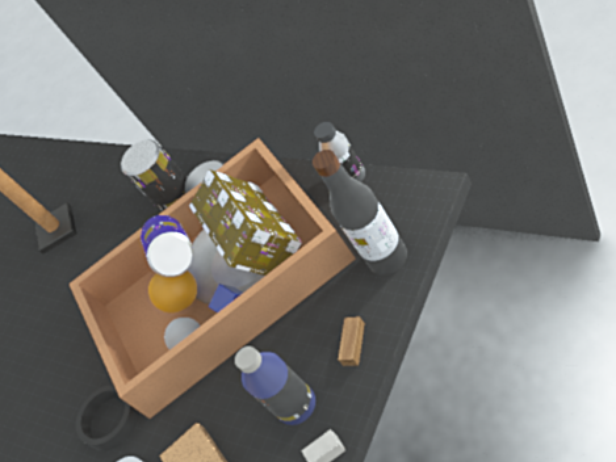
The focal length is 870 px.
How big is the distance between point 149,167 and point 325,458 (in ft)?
1.906

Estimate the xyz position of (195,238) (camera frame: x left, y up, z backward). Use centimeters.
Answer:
(18.5, -1.2, -143.2)

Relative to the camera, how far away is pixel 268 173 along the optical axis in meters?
1.429

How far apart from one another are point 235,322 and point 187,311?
0.145 m

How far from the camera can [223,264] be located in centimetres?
136.6

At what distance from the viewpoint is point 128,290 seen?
142.9cm

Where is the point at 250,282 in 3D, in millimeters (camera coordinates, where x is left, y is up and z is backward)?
(88, -79, -1320)

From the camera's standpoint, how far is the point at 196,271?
1.370 meters

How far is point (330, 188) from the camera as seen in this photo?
3.624ft

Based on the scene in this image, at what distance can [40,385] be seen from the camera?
1.397 meters

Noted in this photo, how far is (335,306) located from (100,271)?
0.399 meters

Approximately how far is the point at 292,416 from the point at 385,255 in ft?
0.831

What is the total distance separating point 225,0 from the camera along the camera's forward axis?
1.681 m

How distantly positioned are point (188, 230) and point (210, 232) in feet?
0.511

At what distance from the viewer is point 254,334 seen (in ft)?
4.142

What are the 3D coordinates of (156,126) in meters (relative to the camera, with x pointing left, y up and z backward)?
(0.387, 0.268, -2.250)

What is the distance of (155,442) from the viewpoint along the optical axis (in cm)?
123.5
